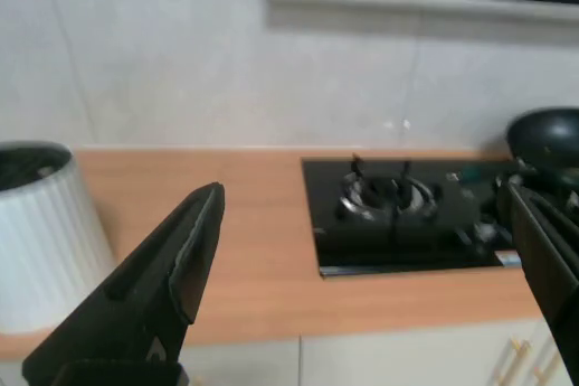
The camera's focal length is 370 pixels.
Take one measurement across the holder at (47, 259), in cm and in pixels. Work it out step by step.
True size ≈ 22.9 cm
Edge pixels: (47, 142), (47, 327)
Size in pixels = 327 - 142 = 185 px
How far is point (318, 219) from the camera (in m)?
0.694
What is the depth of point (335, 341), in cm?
50.2
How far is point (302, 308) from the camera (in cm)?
51.8
